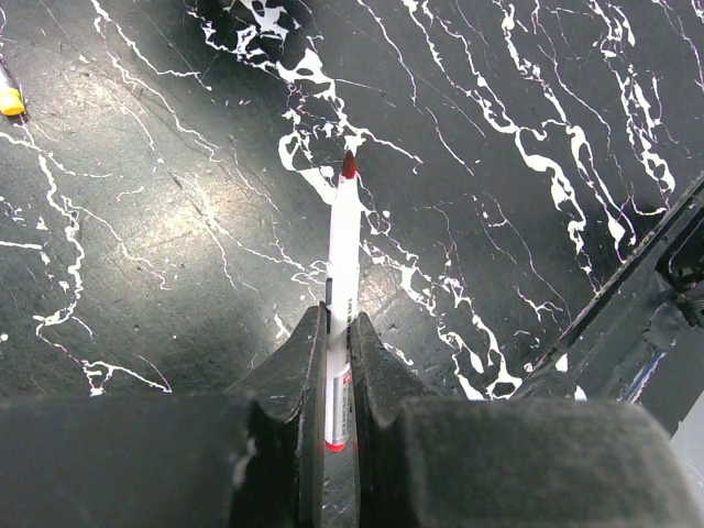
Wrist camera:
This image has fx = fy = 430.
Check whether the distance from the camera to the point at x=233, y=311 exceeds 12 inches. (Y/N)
N
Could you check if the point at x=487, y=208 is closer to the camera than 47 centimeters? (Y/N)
Y
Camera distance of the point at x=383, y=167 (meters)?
The camera is 0.26 meters from the point at x=383, y=167.
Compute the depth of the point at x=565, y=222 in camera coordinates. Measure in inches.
Around 12 inches.
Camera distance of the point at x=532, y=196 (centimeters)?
Its depth is about 30 centimeters.
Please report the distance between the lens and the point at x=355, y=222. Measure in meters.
It's 0.12 meters away.
